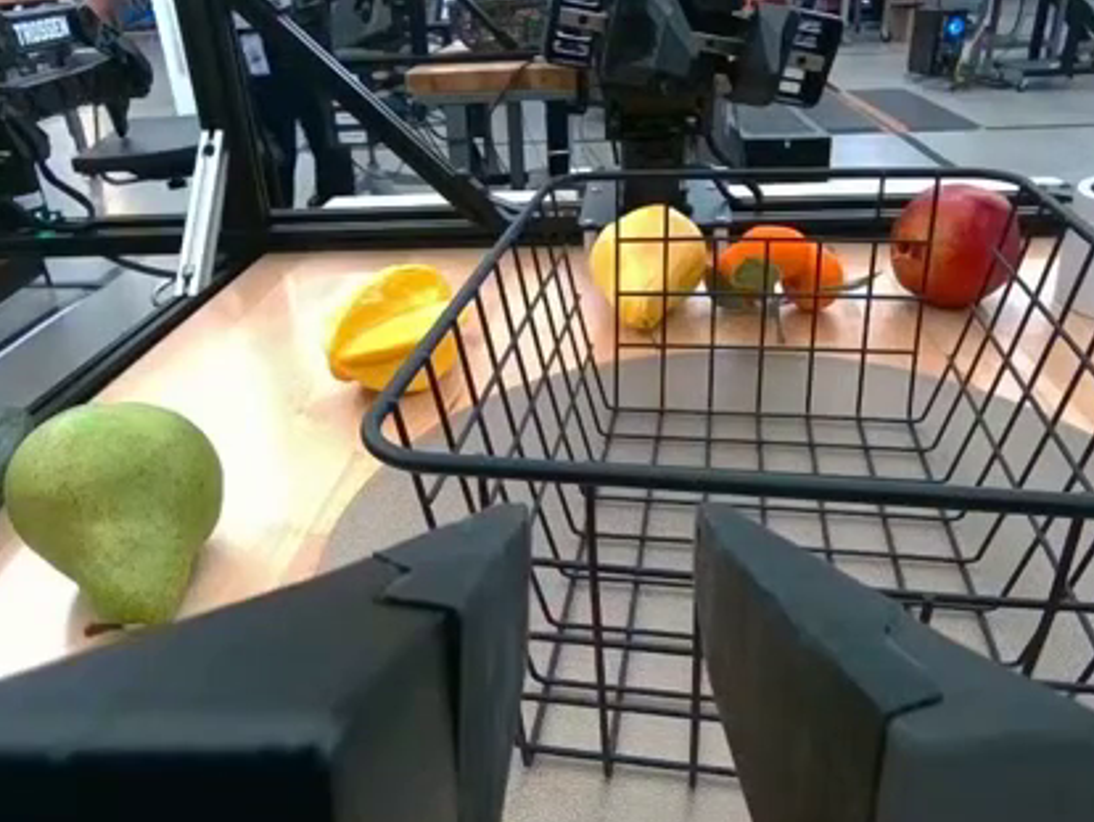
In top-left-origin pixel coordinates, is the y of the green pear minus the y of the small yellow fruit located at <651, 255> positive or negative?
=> Positive
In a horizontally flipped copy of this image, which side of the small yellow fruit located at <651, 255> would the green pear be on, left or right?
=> Right
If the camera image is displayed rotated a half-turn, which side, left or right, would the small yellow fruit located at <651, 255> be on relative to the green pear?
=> Left
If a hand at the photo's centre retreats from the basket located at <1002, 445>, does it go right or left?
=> Left
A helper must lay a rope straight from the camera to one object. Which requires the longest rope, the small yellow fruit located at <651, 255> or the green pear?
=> The small yellow fruit
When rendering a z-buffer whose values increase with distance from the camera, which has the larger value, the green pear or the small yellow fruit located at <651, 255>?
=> The small yellow fruit
